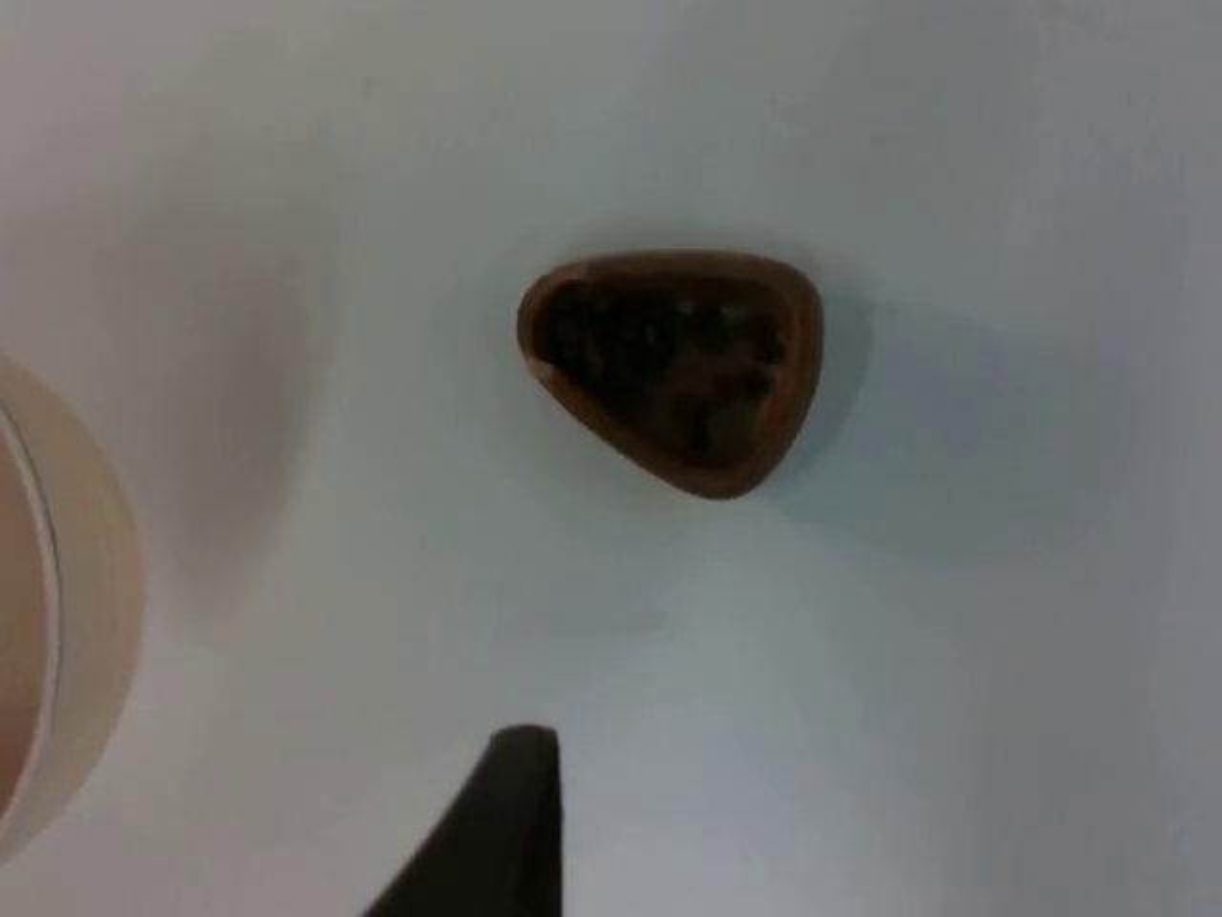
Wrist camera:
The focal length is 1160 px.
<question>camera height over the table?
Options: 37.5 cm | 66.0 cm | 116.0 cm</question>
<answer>37.5 cm</answer>
